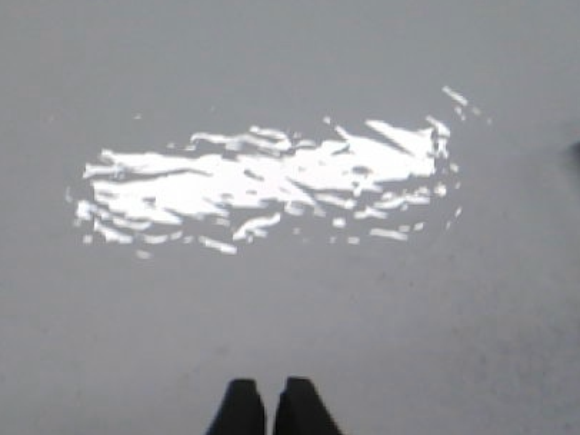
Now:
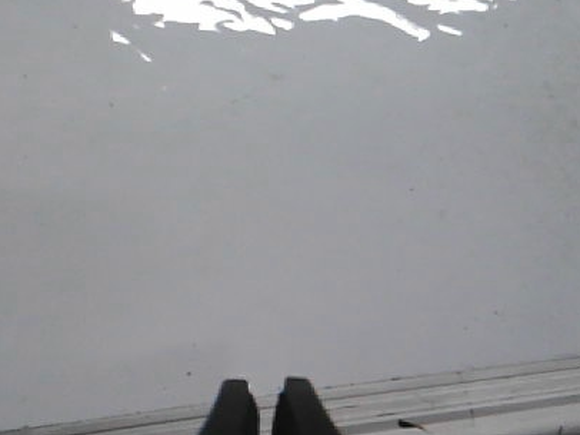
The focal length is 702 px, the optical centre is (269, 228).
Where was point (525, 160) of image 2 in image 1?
[447, 398]
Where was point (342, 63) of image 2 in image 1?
[281, 332]
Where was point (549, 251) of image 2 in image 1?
out of view
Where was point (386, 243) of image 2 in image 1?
out of view
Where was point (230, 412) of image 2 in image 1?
on the gripper
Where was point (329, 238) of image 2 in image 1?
out of view
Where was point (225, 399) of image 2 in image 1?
on the gripper
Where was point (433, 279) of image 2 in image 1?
out of view
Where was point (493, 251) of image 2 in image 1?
out of view
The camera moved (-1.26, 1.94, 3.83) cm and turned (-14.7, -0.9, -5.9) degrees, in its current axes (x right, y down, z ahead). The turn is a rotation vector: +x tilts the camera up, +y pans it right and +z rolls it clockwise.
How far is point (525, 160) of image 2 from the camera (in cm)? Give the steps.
Match in image 1: (447, 398)
Lens distortion: small
With the camera's turn undone = (447, 398) rotated by (14.7, 0.9, 5.9) degrees = (444, 233)
Parallax in x = 444 − 525 = -81 px
Pixels from centre = 444 − 269 = 175 px
Depth = (focal length × move right − pixels from centre × move ahead) ÷ parallax = (702 × (-1.26) − 175 × 3.83) ÷ (-81) = (-884.52 − 670.25) ÷ (-81) = -1554.77 ÷ (-81) = 19.2 cm
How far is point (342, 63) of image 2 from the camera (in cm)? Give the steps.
Match in image 1: (281, 332)
Lens distortion: small
With the camera's turn undone = (281, 332) rotated by (14.7, 0.9, 5.9) degrees = (291, 152)
Parallax in y = 152 − 63 = 89 px
Pixels from centre = 152 − 228 = -76 px
Depth = (focal length × move down − pixels from centre × move ahead) ÷ parallax = (702 × 1.94 − (-76) × 3.83) ÷ 89 = (1361.88 − (-291.08)) ÷ 89 = 1652.96 ÷ 89 = 18.6 cm
